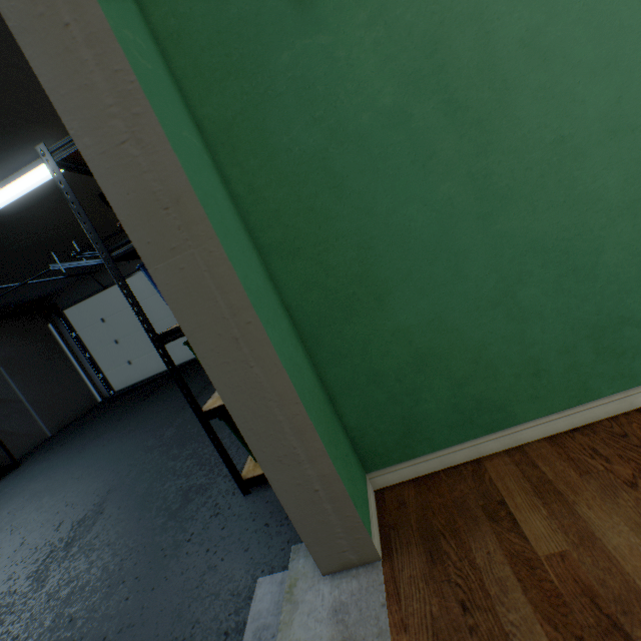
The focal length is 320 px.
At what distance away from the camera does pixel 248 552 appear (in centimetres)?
145

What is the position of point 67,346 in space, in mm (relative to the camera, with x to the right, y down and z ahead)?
(-5437, 549, 6891)

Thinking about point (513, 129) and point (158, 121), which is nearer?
point (158, 121)

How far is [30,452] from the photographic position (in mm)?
5375

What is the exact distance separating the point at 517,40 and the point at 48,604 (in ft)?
10.2

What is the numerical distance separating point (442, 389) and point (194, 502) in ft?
5.70

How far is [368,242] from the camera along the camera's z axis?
3.31 feet

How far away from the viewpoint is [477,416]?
1141 millimetres

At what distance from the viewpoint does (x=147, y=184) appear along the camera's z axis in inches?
29.1

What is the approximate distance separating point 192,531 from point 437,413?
4.95ft

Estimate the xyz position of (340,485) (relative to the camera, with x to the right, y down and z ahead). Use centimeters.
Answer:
(6, 47, 92)

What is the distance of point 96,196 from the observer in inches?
129

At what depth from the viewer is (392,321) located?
1.07m

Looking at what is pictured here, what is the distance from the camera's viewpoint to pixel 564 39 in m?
0.84

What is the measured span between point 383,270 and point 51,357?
25.9 ft

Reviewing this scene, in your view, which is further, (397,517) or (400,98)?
(397,517)

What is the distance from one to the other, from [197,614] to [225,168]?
65.8 inches

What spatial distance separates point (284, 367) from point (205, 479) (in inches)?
70.5

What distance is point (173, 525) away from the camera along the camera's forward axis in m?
1.87

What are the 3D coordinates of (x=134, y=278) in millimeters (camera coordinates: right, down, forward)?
(-3736, -836, 6445)

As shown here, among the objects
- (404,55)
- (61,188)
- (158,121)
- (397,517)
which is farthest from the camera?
(61,188)

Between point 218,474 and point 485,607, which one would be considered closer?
point 485,607

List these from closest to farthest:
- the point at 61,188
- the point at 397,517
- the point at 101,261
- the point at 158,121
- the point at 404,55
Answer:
the point at 158,121, the point at 404,55, the point at 397,517, the point at 61,188, the point at 101,261
